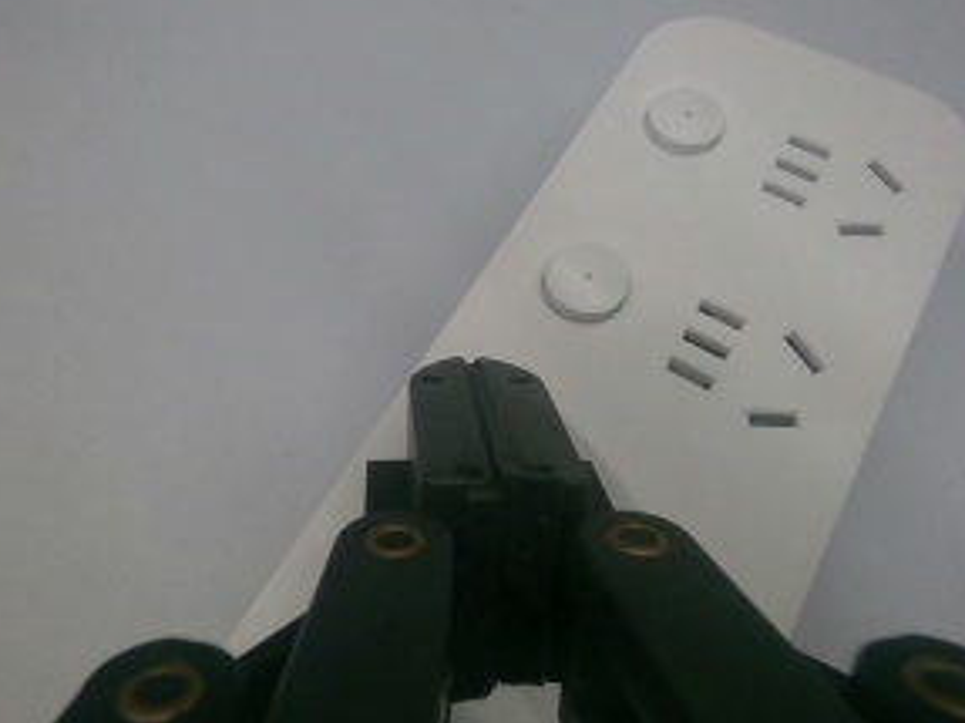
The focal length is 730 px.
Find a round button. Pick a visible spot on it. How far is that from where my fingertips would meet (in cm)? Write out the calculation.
Where the fingertips would meet: at (446, 418), depth ≈ 11.2 cm
Round button: at (684, 122), depth ≈ 13.8 cm
Ahead = object depth − fingertip depth = 13.8 − 11.2 = 2.6 cm
Right of the fingertips ≈ 4.7 cm
Down from the fingertips ≈ -5.5 cm
Distance = √(ahead² + right² + down²) = √(2.6² + 4.7² + (-5.5)²) = 7.7 cm
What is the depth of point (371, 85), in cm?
19.0
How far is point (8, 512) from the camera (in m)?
0.145
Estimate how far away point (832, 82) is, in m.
0.143
